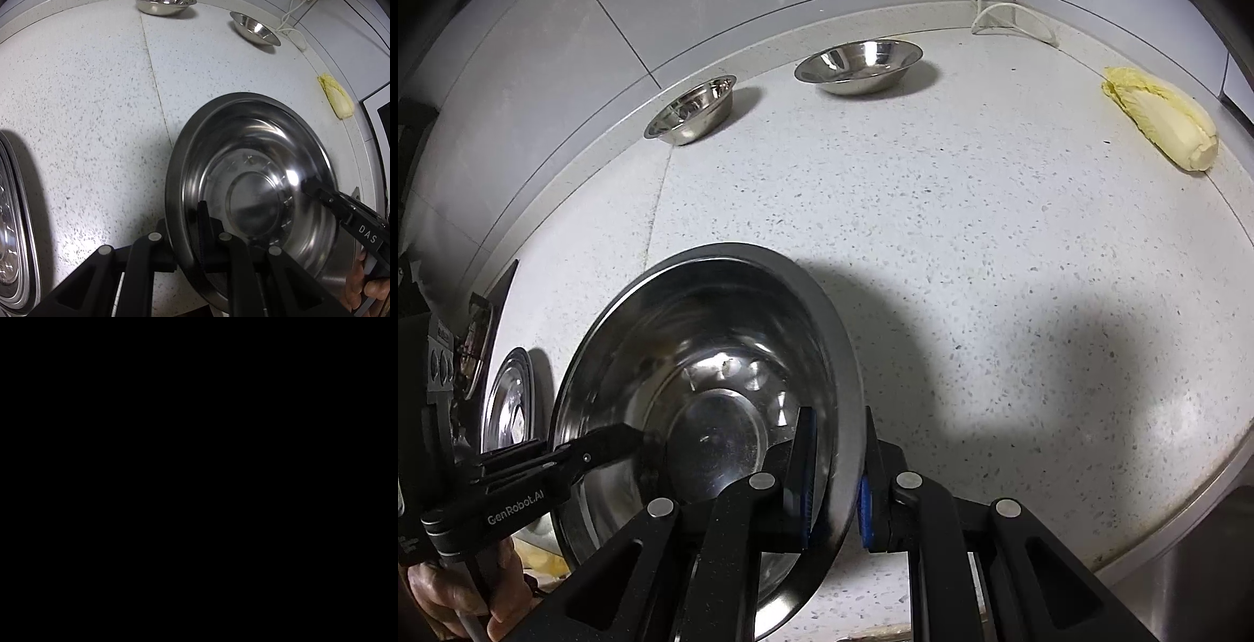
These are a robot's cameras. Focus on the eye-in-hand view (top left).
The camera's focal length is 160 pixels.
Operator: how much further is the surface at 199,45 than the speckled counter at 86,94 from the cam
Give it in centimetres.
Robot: Approx. 7.2 centimeters.
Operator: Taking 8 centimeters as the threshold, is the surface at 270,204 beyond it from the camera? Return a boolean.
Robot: True
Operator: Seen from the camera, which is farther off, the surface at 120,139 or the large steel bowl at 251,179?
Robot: The large steel bowl at 251,179.
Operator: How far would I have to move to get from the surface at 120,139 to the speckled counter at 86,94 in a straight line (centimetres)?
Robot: Approx. 6.3 centimeters.
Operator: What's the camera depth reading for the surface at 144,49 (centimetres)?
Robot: Approx. 16.3 centimeters.
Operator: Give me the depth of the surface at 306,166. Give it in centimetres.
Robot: Approx. 15.4 centimeters.
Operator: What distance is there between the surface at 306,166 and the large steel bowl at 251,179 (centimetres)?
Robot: Approx. 7.3 centimeters.
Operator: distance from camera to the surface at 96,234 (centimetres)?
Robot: Approx. 9.8 centimeters.
